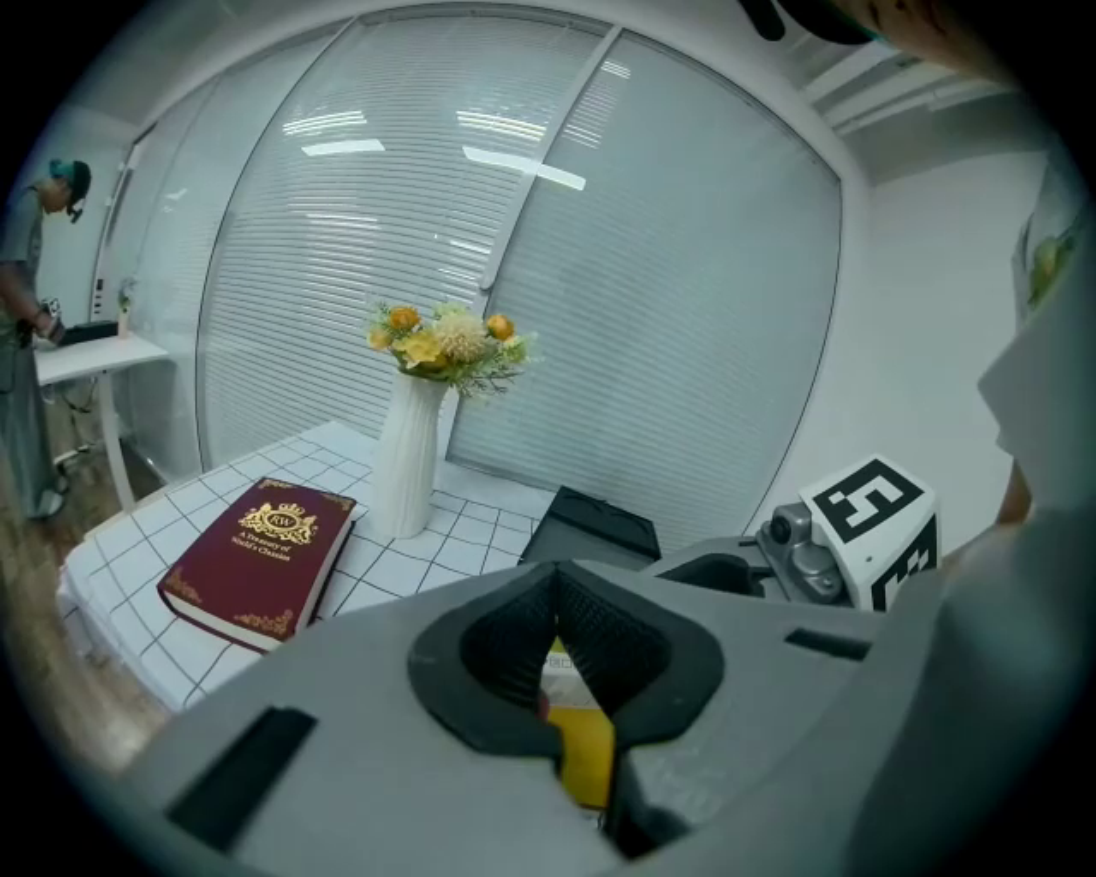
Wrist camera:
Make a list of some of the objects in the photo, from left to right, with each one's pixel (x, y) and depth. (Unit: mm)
1. yellow object: [401, 317], 275 mm
2. white vase: [406, 449], 308 mm
3. yellow object: [423, 346], 276 mm
4. yellow flower bouquet: [464, 351], 291 mm
5. yellow object: [499, 326], 321 mm

